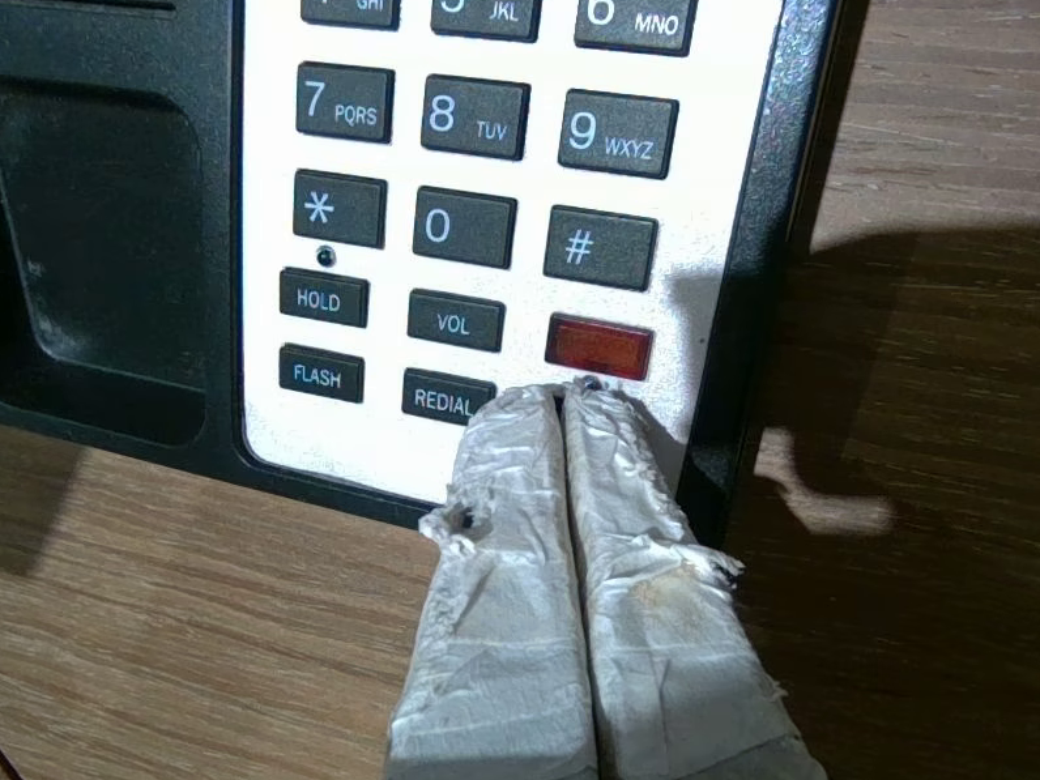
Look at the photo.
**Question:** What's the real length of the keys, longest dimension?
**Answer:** 0.6 inches

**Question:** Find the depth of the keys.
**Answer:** 4.6 inches

